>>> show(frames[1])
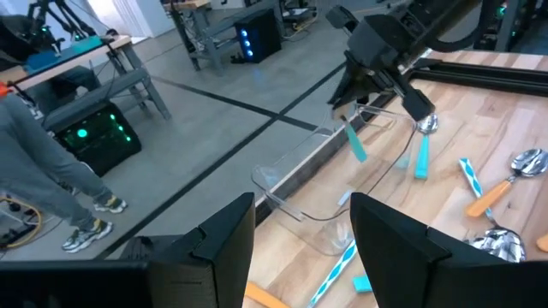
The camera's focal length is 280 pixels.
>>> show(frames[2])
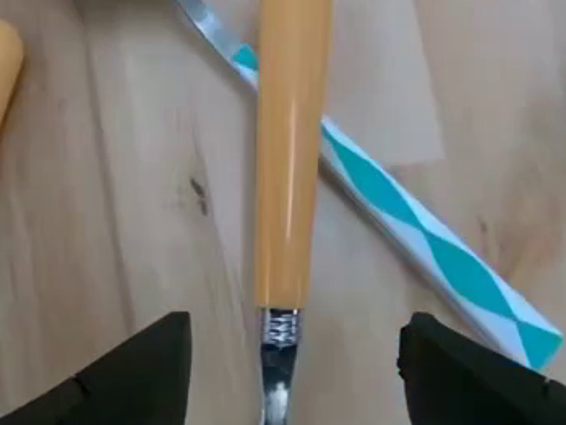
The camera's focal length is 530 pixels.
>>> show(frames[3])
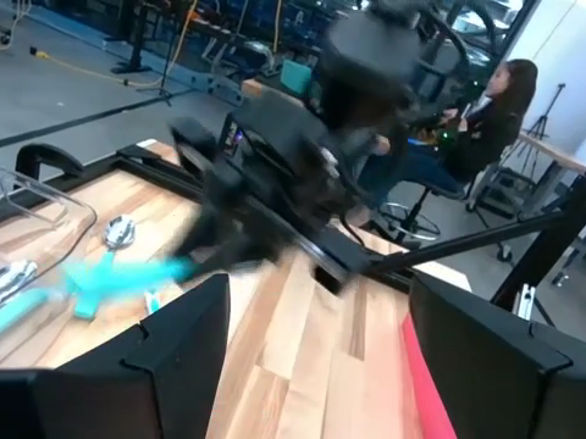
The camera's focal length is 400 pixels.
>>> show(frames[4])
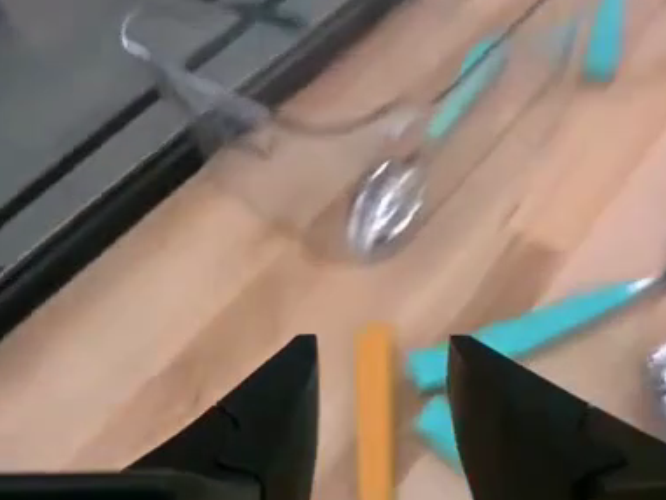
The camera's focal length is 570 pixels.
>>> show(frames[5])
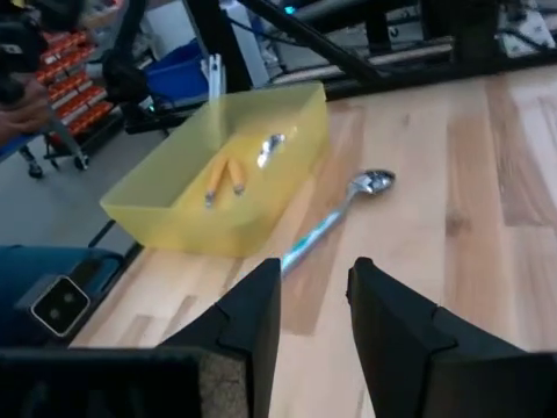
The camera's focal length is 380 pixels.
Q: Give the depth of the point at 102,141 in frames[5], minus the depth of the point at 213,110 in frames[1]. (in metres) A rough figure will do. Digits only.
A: 0.8
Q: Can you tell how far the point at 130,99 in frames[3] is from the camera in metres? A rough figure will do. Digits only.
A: 3.6
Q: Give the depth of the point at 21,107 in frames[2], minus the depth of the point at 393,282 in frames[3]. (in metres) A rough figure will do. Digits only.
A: -0.6
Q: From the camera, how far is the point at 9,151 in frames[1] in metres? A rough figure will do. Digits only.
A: 1.3
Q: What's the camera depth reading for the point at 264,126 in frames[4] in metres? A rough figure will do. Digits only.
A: 0.4
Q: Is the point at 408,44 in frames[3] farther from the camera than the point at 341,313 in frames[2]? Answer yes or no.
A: yes
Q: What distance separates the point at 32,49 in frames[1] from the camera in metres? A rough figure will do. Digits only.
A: 2.5
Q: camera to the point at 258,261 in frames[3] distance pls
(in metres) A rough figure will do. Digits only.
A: 0.3
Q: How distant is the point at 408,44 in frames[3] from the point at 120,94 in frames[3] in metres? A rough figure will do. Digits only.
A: 3.9
